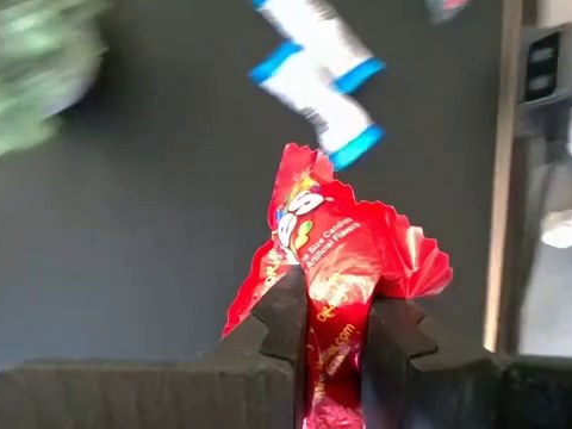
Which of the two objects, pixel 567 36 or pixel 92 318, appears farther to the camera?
pixel 92 318

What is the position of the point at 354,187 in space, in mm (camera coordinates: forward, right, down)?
(283, 50, -20)

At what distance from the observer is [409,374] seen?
0.198ft

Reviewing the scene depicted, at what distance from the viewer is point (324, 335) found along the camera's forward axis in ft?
0.269

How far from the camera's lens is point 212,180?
0.919 ft

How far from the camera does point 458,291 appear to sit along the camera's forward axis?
0.292 metres

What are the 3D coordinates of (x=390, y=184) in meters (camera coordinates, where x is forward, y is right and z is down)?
(0.284, 0.077, -0.022)

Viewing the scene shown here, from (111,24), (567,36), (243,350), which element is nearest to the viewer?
(243,350)

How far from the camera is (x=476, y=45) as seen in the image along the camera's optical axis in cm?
27.8

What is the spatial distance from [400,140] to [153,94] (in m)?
0.181

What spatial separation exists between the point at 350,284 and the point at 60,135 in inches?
10.61

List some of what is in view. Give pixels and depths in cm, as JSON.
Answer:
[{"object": "red candy packet", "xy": [327, 240], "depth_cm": 9.2}]

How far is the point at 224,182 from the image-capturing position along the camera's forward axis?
0.920 ft

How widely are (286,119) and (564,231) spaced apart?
1172mm

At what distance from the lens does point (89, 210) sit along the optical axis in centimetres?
27.9

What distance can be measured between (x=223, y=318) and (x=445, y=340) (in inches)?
9.52

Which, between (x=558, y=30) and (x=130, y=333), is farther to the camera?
(x=130, y=333)

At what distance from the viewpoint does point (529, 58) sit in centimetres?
26.1
